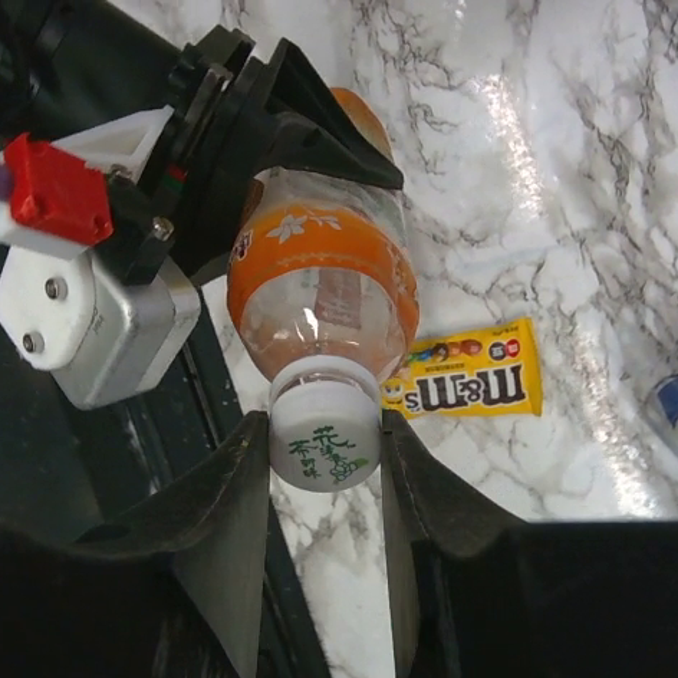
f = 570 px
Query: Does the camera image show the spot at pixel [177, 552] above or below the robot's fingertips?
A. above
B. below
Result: B. below
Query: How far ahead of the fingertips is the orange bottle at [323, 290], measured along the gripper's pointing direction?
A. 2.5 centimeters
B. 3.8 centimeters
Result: B. 3.8 centimeters
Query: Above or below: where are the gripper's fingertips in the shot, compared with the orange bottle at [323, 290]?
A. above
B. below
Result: B. below
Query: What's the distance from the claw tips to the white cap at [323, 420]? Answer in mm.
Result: 15 millimeters.
